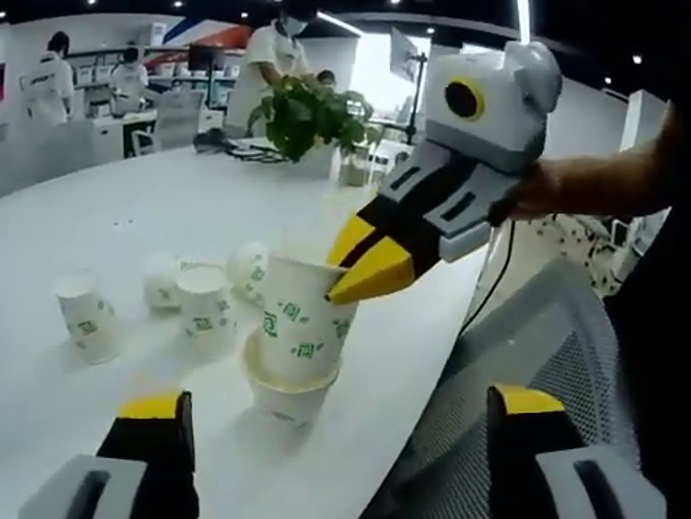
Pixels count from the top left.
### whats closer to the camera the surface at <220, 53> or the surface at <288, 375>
the surface at <288, 375>

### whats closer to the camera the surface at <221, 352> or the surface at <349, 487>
the surface at <349, 487>

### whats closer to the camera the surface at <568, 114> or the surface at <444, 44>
the surface at <568, 114>

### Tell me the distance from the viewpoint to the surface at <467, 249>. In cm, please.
16.3 cm

